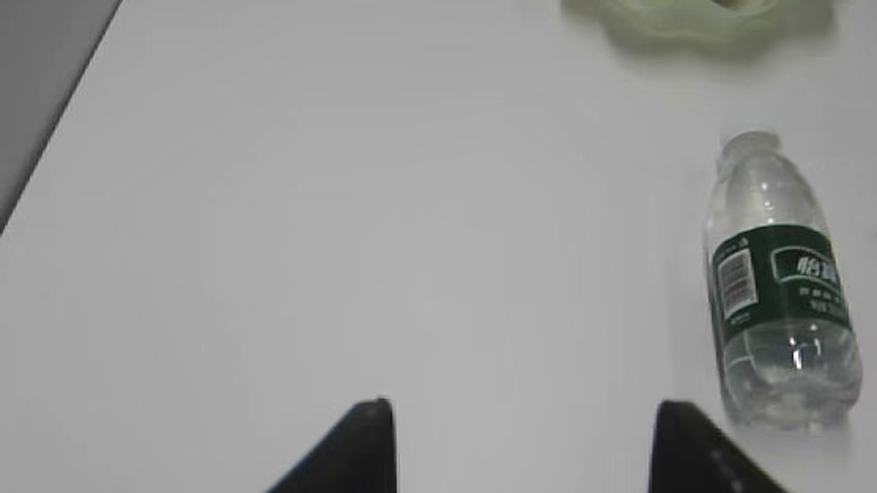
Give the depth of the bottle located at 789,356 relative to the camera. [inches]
approximately 13.7 inches

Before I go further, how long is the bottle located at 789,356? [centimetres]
approximately 16.4 centimetres

